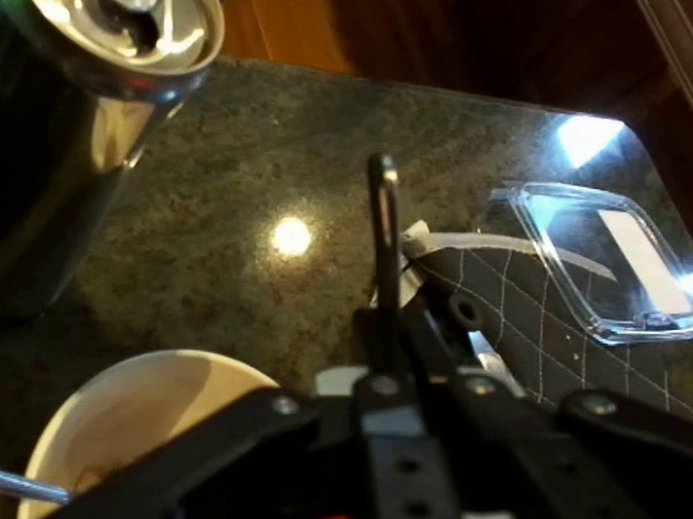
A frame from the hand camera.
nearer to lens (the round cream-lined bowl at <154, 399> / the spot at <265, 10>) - The round cream-lined bowl at <154, 399>
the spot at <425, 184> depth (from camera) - 47.8 centimeters
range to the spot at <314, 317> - 37.5 centimeters
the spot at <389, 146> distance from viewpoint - 47.2 centimeters
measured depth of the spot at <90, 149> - 19.0 centimeters
